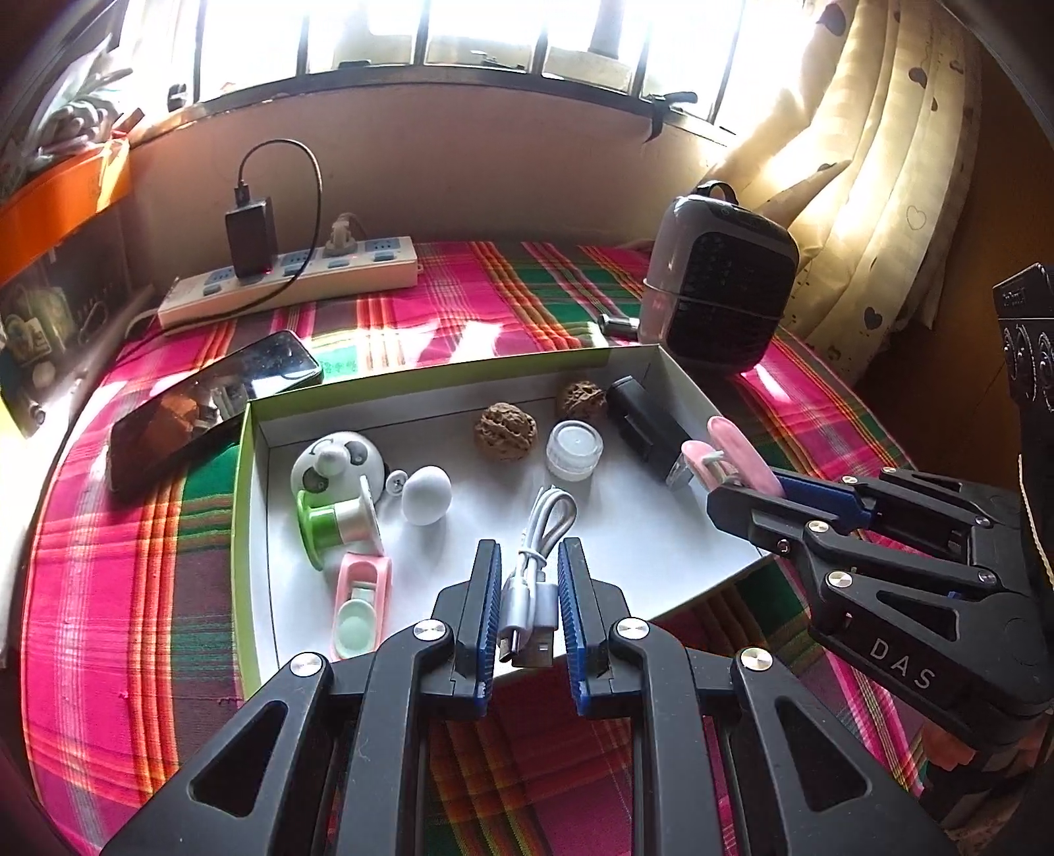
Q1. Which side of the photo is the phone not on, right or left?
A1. right

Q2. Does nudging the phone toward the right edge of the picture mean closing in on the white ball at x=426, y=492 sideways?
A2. yes

